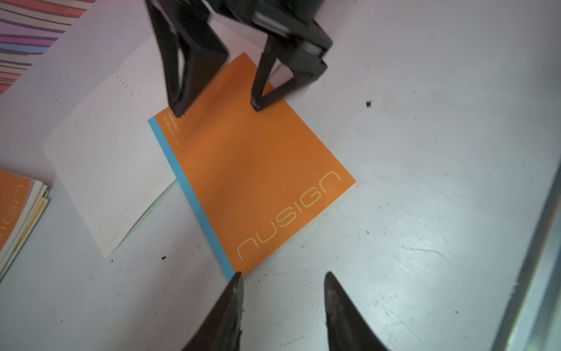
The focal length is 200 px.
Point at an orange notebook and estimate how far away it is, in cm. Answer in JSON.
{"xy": [260, 176], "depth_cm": 21.2}
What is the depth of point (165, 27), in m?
0.124
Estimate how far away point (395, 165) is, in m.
0.193
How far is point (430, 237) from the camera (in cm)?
17.1
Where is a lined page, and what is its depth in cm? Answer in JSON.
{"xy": [104, 152], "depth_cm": 25.6}
